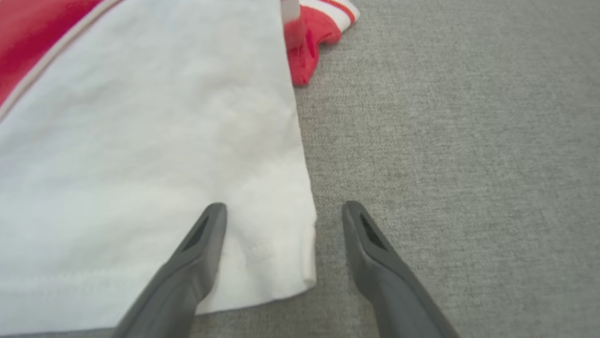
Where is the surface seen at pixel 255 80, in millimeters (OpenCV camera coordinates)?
(-15, -30, 104)

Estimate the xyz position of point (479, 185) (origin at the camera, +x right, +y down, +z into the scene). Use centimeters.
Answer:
(6.4, 0.6, 10.5)

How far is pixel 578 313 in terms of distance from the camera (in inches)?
3.51

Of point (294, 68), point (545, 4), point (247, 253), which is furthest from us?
point (545, 4)

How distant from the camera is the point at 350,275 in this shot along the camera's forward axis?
91mm

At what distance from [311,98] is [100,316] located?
0.106m

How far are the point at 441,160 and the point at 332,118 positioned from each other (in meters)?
0.044

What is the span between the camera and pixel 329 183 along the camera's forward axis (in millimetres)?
104

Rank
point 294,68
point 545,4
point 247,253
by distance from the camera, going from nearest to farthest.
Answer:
point 247,253 < point 294,68 < point 545,4

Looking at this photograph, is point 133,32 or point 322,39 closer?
point 133,32

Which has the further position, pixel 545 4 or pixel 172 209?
pixel 545 4

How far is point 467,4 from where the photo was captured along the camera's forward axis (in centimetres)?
16.2

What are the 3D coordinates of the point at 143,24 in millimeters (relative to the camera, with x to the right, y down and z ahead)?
(-49, -45, 95)

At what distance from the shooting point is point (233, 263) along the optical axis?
0.297ft

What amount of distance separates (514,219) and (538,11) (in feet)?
0.428

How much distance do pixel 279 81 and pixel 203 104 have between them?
0.027 m

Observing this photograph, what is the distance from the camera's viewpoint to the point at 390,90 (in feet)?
0.412

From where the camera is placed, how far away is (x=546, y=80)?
131 millimetres

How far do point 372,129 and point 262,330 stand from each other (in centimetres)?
8.1

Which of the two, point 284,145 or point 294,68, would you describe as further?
point 294,68

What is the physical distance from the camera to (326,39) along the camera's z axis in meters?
0.134

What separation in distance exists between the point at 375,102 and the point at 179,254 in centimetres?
9.3

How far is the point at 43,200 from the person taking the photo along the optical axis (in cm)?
9.4
